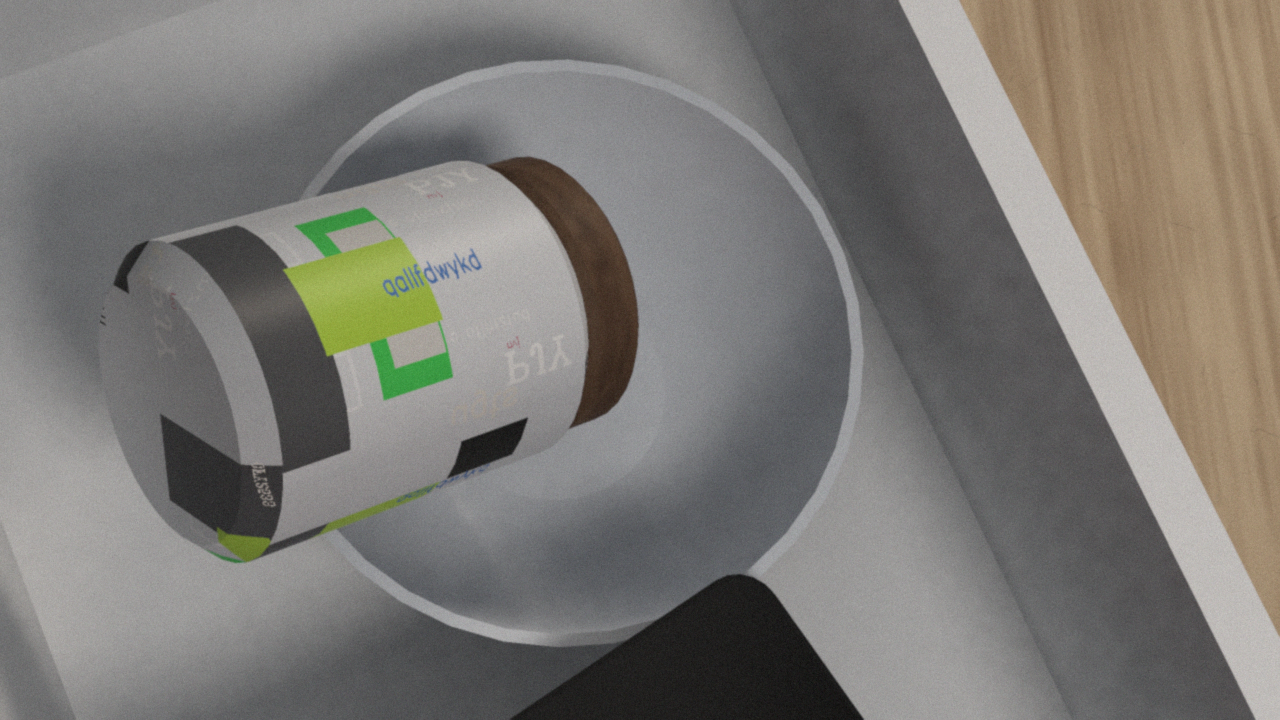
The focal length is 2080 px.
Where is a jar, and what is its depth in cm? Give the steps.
Pixel: (363, 348)
Endpoints: (115, 432), (619, 243)
Size in the image = √((619 − 115)² + (432 − 243)²) = 538 px
Physical size ≈ 12.0 cm
Depth = focal length × physical size ÷ size in the image = 2080 × 12.0 ÷ 538 = 46.4 cm
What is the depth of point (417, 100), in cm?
51.6
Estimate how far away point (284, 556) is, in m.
0.539
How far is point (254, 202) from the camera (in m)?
0.562
